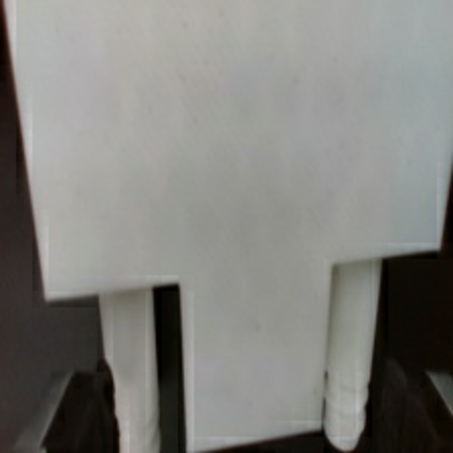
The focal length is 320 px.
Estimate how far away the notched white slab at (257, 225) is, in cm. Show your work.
Actual size ≈ 10.3 cm
Edge pixels: (37, 225), (437, 225)
Size in pixels = 437 - 37 = 400 px
Depth = focal length · actual size / size in pixels = 320 · 10.3 / 400 = 8.2 cm
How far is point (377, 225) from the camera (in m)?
0.09
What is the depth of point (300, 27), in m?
0.07
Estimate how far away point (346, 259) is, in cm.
8.7
